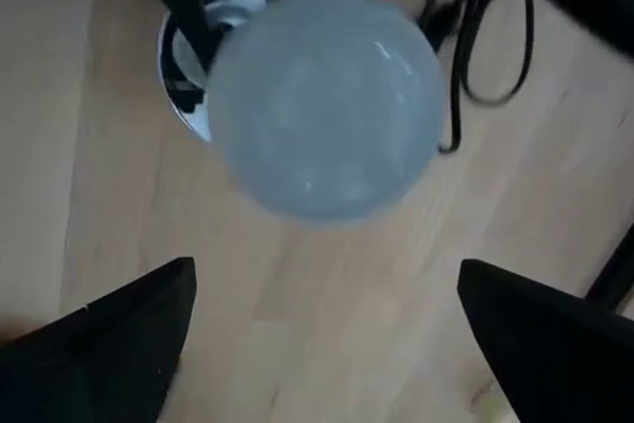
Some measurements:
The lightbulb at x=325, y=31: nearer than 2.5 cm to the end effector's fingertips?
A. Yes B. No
B. No
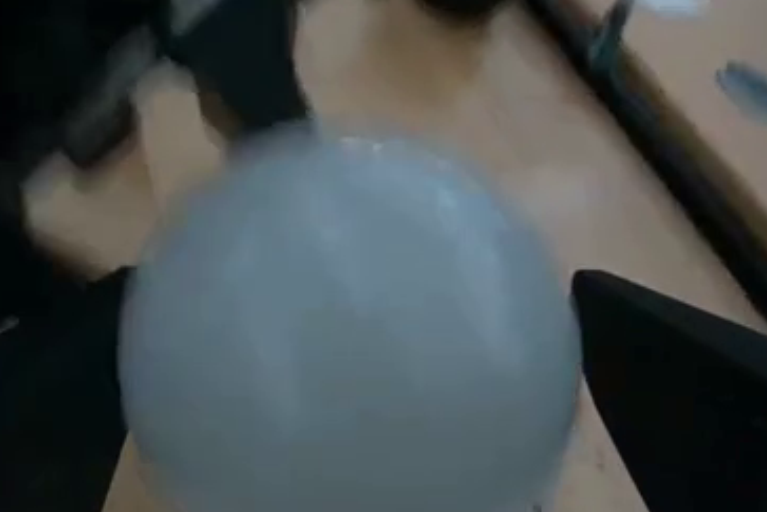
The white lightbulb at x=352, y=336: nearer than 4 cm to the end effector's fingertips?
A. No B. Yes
B. Yes
